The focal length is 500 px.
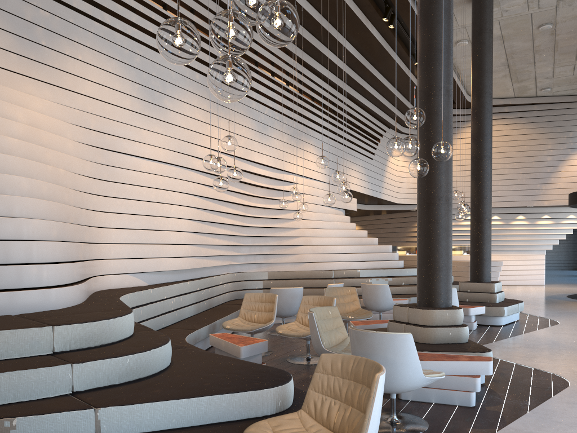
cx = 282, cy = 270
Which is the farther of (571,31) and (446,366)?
(571,31)

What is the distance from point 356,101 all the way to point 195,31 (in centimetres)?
1193

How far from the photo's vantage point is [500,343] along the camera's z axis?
23.1 feet

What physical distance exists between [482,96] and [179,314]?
6.76 metres

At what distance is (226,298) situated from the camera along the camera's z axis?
30.4ft

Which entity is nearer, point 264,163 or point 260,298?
point 260,298

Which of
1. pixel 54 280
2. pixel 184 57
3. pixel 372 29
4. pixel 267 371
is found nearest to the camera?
pixel 184 57

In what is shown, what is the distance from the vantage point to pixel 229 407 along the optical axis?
2.79 m

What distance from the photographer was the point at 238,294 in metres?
9.80

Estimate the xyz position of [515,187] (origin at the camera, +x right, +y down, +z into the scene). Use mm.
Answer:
(7651, -2723, 16344)

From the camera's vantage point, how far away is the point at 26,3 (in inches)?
190

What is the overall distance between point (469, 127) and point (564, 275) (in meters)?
11.0

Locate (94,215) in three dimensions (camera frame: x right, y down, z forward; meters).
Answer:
(-2.07, -0.61, 5.46)

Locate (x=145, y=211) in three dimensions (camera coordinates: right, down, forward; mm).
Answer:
(-1731, -739, 6275)

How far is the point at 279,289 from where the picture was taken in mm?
7732

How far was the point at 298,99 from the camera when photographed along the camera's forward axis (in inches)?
396

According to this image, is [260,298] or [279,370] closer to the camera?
[279,370]

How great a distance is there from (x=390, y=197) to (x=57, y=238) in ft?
42.7

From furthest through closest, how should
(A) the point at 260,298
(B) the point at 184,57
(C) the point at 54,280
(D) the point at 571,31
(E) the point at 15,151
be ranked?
(D) the point at 571,31 → (A) the point at 260,298 → (E) the point at 15,151 → (C) the point at 54,280 → (B) the point at 184,57

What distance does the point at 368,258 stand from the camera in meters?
11.2

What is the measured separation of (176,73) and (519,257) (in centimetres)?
1498

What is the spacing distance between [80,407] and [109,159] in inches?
154

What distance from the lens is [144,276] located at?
20.8 ft
